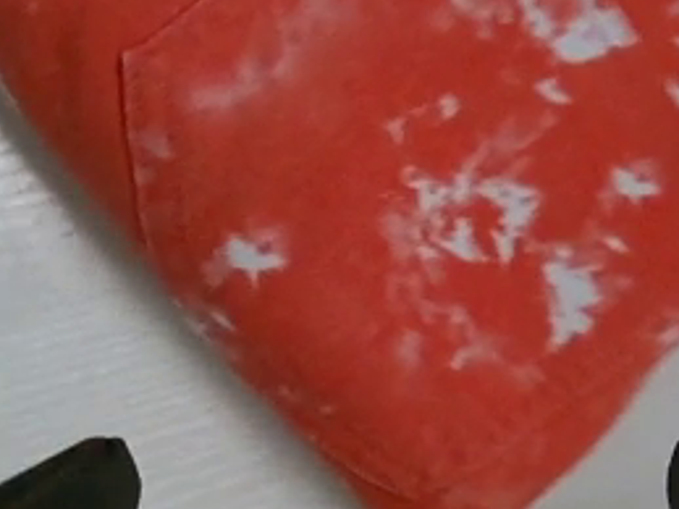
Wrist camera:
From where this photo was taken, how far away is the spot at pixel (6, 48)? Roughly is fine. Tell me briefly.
Roughly 23 centimetres.
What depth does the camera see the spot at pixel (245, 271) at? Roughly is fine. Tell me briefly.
It's 25 centimetres away.
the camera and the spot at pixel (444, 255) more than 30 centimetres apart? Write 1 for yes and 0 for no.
0
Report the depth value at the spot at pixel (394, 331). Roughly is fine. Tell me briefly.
Roughly 25 centimetres.
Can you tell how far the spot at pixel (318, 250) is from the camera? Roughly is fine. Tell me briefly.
Around 25 centimetres.
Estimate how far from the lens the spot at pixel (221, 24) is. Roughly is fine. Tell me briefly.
Its depth is about 24 centimetres.
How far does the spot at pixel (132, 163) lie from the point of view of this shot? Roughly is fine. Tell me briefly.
It's about 24 centimetres away.
